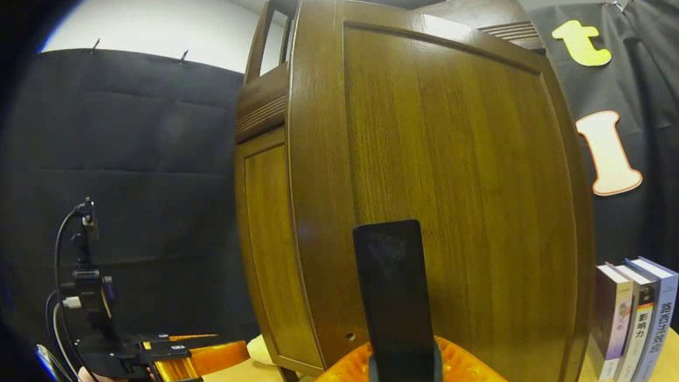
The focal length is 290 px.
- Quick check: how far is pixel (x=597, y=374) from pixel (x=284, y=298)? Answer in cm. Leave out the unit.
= 60.9
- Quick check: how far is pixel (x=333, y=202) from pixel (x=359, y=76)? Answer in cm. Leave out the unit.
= 10.3
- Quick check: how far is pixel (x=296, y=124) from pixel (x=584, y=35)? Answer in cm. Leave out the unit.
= 113.8
